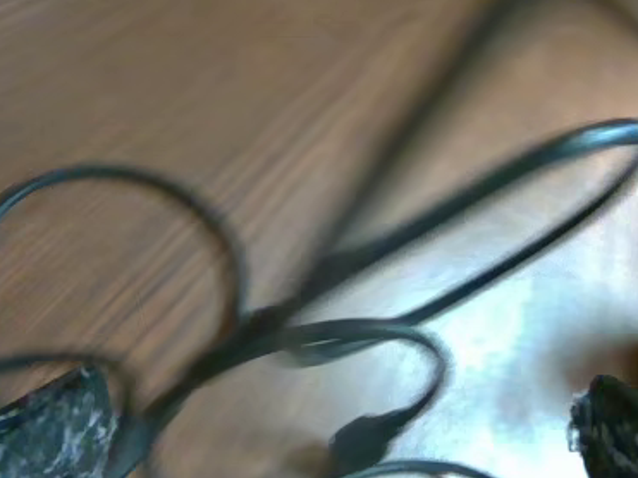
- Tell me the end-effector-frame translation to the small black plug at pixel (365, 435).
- Right: 0.5 cm, down: 15.8 cm, forward: 13.1 cm.
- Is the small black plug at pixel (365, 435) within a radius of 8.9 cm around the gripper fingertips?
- No.
